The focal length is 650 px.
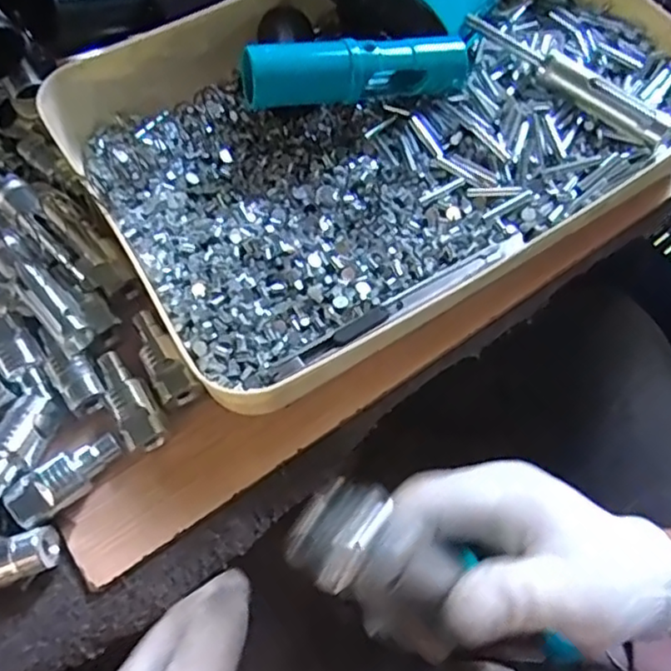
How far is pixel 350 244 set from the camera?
0.32 m

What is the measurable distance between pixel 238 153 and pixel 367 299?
134mm

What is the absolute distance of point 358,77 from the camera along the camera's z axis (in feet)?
1.10

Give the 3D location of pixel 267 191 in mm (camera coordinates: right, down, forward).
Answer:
(-37, -78, 352)

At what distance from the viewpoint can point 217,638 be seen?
7.59 inches

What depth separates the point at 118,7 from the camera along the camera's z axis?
1.163 feet

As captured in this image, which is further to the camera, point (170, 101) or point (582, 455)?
point (582, 455)

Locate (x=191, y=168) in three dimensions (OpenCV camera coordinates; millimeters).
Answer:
(-82, -95, 370)

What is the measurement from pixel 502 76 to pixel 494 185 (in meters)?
0.08

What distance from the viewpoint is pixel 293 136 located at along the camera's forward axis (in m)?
0.37

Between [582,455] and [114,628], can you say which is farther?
[582,455]

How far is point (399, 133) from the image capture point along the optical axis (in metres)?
0.36

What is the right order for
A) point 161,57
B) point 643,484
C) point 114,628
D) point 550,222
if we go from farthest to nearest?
1. point 643,484
2. point 161,57
3. point 550,222
4. point 114,628

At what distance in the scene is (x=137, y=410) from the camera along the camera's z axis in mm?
301

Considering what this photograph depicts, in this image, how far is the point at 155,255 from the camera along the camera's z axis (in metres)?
0.32

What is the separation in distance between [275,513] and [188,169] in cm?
19.7

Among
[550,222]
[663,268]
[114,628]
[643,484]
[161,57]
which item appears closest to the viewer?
[114,628]

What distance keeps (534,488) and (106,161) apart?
0.28m

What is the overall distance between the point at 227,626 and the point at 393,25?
0.32 meters

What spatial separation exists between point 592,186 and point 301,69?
159mm

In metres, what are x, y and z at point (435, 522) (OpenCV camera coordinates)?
(0.038, 0.071, 0.247)

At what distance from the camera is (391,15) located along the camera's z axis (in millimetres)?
362

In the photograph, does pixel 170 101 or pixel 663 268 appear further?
pixel 663 268
